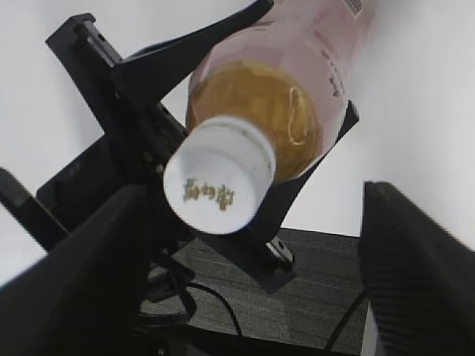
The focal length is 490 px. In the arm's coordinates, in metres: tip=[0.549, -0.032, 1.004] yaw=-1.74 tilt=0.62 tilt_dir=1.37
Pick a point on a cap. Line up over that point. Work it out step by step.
Cap: at (219, 176)
Spot straight below the gripper: (471, 36)
Offset right in the picture ≈ -0.016 m
Offset up in the picture ≈ 0.004 m
Picture right, in the arm's axes = (cos(yaw), sin(yaw)) = (cos(-1.74), sin(-1.74)) = (-0.168, -0.986)
Picture up, in the arm's axes = (-sin(yaw), cos(yaw)) = (0.986, -0.168)
Move = offset right * picture right + offset up * picture up = -0.016 * (-0.168, -0.986) + 0.004 * (0.986, -0.168) = (0.007, 0.015) m
Goal = tip + move = (0.549, -0.032) + (0.007, 0.015) = (0.556, -0.017) m
Distance to move = sqrt(0.007^2 + 0.015^2) = 0.017 m
Lined up to begin with (within 0.02 m)? 0.017 < 0.02, so yes
